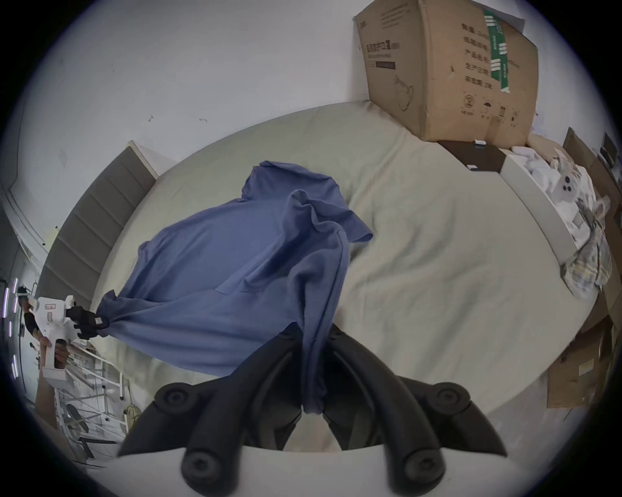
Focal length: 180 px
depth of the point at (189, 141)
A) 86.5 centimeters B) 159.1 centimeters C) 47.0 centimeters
A)
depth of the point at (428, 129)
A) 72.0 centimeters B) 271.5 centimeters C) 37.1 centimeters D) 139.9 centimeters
C)
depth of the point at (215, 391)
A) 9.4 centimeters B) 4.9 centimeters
B)
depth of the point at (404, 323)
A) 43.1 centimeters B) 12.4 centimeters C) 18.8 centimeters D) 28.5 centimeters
C)
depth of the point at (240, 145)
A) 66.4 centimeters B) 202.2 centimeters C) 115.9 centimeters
A)
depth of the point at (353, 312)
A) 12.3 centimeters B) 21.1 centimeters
B)
